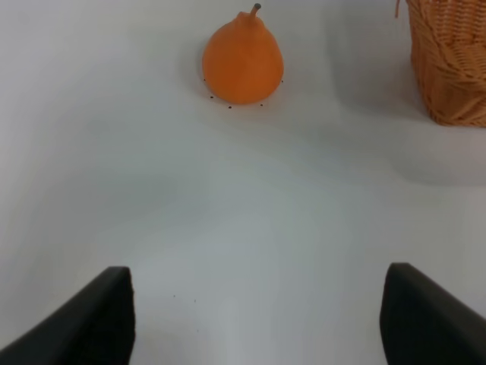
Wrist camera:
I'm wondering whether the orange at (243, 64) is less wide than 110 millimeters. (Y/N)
Y
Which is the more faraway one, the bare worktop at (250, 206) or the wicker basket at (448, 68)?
bare worktop
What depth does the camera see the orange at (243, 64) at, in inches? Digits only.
17.5
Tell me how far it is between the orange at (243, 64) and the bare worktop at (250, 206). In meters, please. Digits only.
0.138
